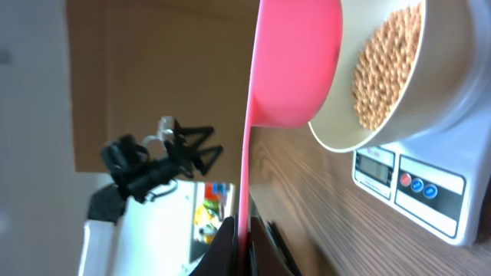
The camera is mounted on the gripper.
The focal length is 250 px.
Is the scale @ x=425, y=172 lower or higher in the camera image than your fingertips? higher
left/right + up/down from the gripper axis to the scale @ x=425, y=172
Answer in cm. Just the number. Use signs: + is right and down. (+16.6, +5.2)
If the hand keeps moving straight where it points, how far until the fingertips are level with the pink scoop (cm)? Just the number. 4.6
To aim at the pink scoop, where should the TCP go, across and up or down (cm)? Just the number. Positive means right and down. (+2.5, -7.0)
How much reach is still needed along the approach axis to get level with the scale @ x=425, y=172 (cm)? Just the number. 12.1
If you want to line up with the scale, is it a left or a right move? right
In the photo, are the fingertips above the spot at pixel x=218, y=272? yes
